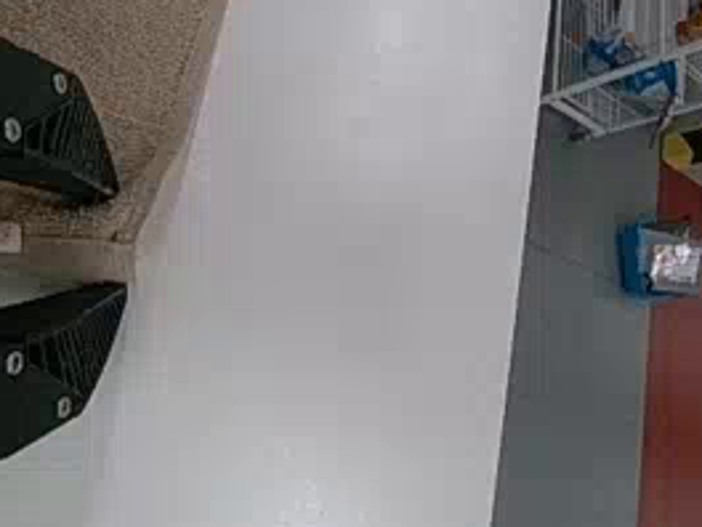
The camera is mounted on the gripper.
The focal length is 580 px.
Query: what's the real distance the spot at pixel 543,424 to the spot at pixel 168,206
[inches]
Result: 60.8 inches
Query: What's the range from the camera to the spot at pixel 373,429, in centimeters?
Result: 25.3 centimeters
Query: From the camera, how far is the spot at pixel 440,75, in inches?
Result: 11.5 inches
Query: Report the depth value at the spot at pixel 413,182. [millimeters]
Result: 277 millimeters
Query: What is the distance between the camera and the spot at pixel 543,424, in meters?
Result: 1.572 meters
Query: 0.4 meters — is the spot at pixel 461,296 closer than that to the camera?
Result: yep
